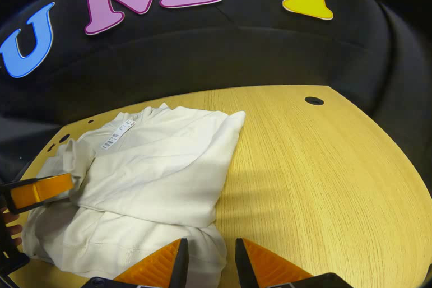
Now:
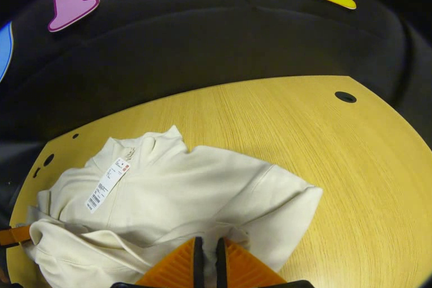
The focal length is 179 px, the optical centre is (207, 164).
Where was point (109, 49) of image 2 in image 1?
[130, 55]
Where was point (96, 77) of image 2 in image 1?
[119, 73]
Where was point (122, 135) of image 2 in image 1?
[130, 111]
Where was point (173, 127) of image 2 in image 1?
[166, 104]
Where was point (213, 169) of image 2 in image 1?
[183, 119]
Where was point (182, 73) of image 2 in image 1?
[177, 75]
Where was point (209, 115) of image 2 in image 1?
[189, 99]
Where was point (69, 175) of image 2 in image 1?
[91, 132]
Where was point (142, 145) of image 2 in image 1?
[145, 112]
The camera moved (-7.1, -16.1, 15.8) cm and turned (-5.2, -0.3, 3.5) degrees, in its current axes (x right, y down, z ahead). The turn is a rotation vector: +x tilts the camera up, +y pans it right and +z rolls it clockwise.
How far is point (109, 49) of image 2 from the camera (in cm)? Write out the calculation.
Match in image 1: (130, 55)
Lens distortion: too large to triangulate
Depth by eye ≈ 27.5 cm
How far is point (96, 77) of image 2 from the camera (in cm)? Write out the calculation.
Match in image 1: (119, 73)
Lens distortion: too large to triangulate
Depth by eye ≈ 32.8 cm
